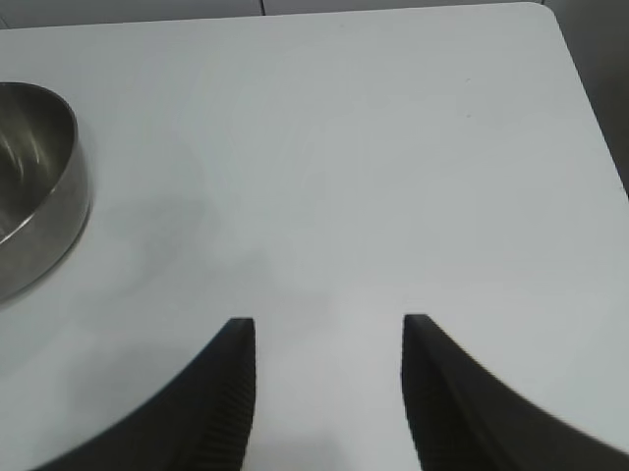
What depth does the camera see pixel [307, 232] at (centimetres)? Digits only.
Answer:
37.4
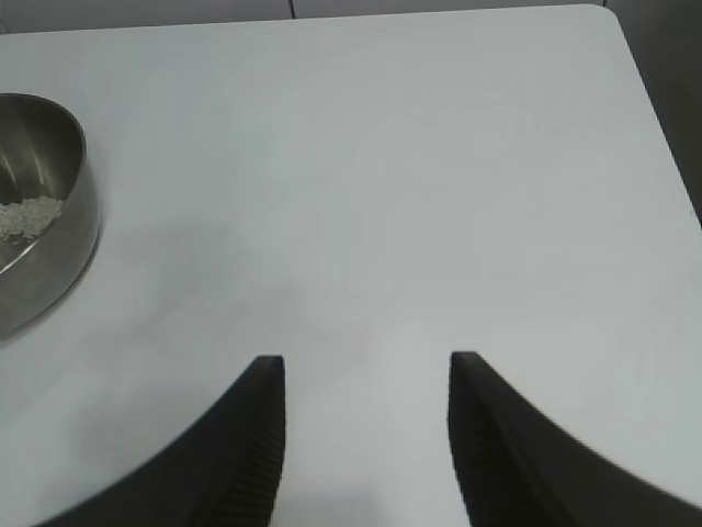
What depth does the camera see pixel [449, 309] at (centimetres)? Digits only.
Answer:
34.8
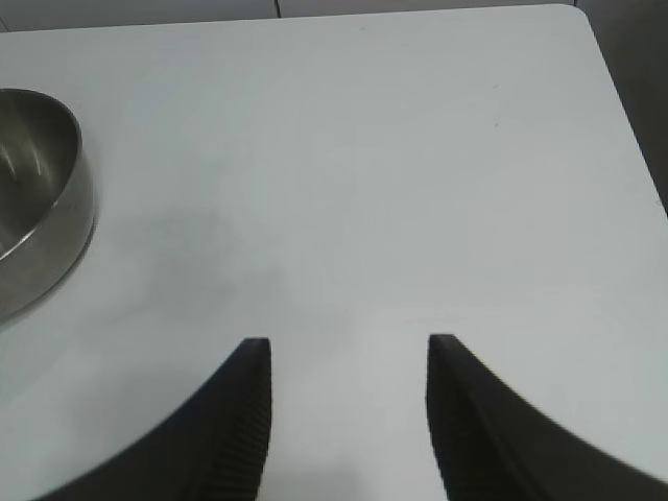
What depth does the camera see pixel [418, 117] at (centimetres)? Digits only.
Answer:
45.0
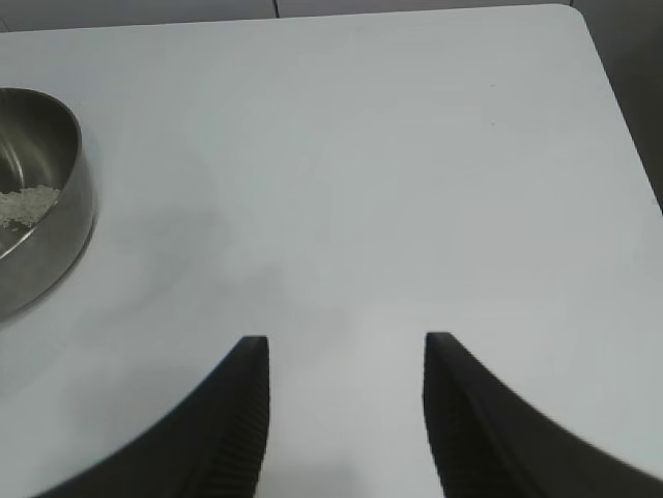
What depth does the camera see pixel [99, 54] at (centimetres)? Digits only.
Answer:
52.8
